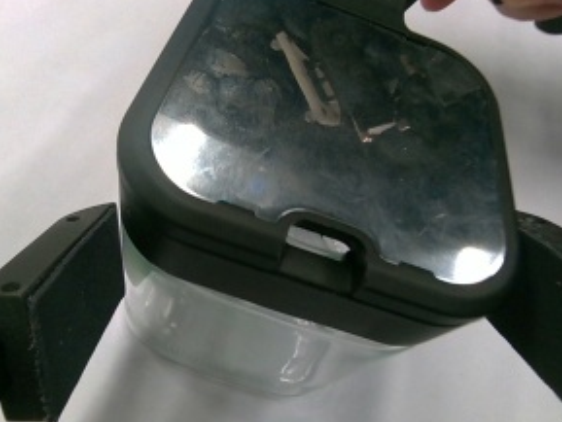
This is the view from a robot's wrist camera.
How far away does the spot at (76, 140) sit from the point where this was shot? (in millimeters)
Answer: 164 mm or so.
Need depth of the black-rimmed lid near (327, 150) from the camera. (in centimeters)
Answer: The camera is 8.0 cm from the black-rimmed lid near (327, 150).
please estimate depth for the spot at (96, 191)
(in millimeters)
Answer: Depth: 154 mm.
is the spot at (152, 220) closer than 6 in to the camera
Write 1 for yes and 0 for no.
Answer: 1
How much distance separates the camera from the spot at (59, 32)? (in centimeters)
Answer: About 19.3 cm from the camera.
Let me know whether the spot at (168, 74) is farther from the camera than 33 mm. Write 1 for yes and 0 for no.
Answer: 1
